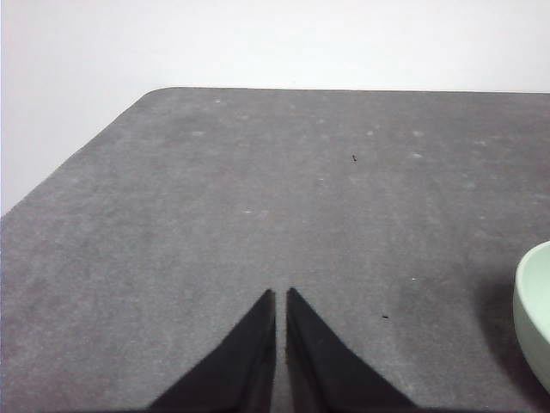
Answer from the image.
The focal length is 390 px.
What distance separates the surface at (288, 311) from the camera?
Close to 106 mm.

what depth is the surface at (271, 91) at
It's roughly 699 mm from the lens.

Depth reading at the surface at (200, 261)?
The camera is 316 mm from the surface at (200, 261).

Which is the closer of the two, the surface at (489, 119) or the surface at (423, 218)?
That's the surface at (423, 218).

What's the distance from my viewpoint to the surface at (441, 251)?
About 325 mm from the camera.

